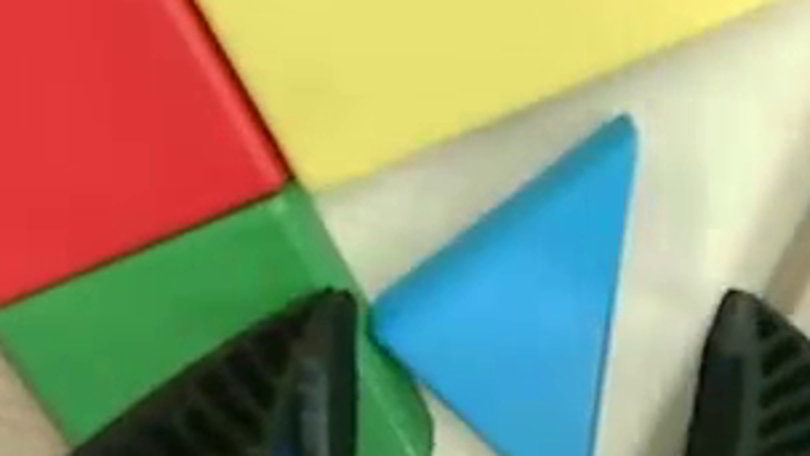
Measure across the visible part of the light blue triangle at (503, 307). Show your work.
Real span ≈ 2.3 cm
Opposite edges: (387, 289), (611, 324)
Apparent span = sqrt((611 - 387)^2 + (324 - 289)^2) = 227 px
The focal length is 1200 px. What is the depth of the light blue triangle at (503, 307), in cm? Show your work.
Depth = focal length * real span / apparent span = 1200 * 2.3 / 227 = 12.2 cm
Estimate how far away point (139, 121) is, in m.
0.12
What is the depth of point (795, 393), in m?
0.10
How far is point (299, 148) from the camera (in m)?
0.12
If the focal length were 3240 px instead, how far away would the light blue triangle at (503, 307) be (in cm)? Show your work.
Depth = focal length * real span / apparent span = 3240 * 2.3 / 227 = 32.8 cm
